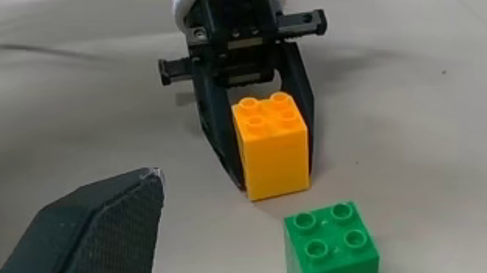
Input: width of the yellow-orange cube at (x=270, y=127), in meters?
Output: 0.031
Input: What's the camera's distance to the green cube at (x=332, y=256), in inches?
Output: 9.0
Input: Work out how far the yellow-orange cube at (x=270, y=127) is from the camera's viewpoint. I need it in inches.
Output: 11.0
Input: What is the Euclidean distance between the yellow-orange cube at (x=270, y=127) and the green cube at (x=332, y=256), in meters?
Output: 0.076
